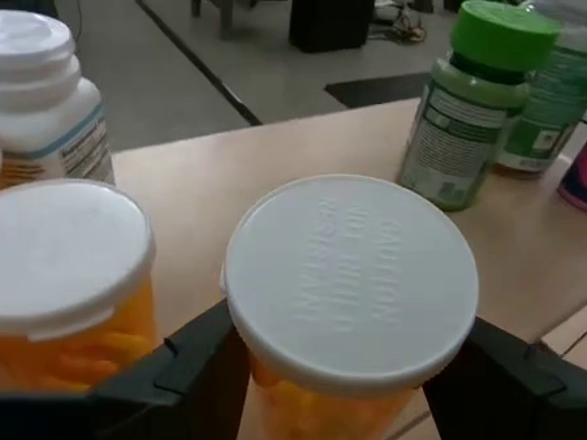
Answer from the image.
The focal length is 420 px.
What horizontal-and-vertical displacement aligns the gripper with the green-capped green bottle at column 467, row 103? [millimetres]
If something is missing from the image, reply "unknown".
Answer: Move 67 millimeters right and 47 millimeters up to align with the green-capped green bottle at column 467, row 103.
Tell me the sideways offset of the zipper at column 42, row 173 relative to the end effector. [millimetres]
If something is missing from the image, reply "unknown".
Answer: unknown
